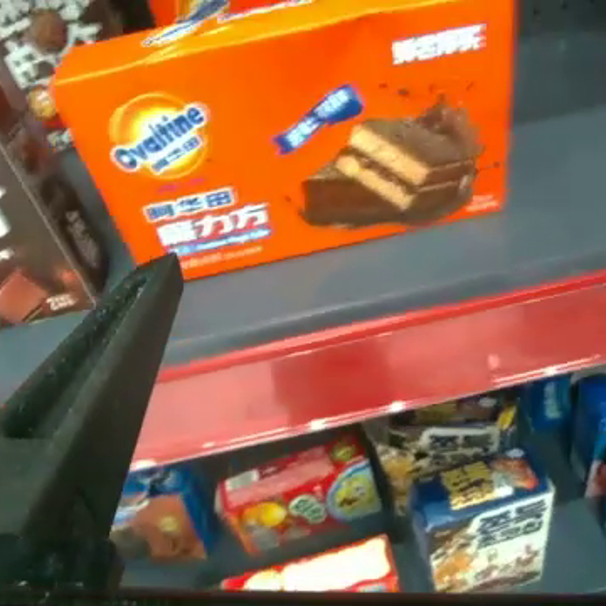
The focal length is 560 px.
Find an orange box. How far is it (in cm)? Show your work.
Location: (290, 125)
Edge pixels: (89, 164), (511, 71)
Size in pixels = √((511 - 89)² + (164 - 71)²) = 432 px
Actual size ≈ 17.3 cm
Depth = focal length × actual size / size in pixels = 560 × 17.3 / 432 = 22.4 cm
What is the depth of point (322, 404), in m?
0.234
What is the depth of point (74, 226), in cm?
25.3
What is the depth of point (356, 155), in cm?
23.8
